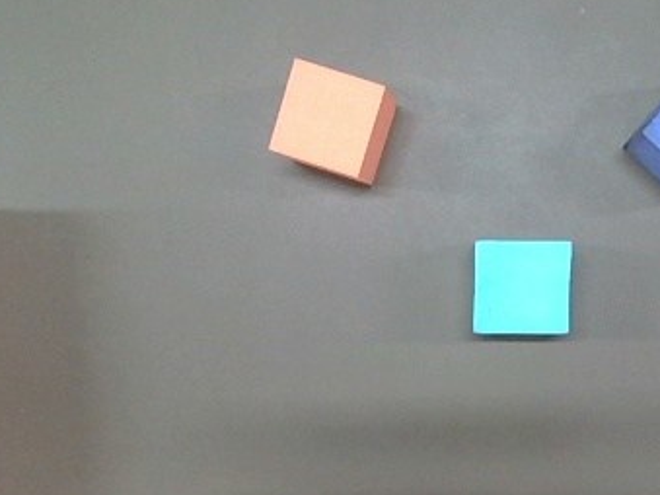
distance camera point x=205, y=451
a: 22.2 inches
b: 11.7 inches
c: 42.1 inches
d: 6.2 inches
a
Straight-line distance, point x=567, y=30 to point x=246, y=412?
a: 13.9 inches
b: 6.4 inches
a
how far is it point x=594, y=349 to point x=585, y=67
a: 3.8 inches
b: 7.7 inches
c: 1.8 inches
b
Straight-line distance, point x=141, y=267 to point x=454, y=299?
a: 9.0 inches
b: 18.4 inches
a
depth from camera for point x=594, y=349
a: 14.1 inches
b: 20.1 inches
b
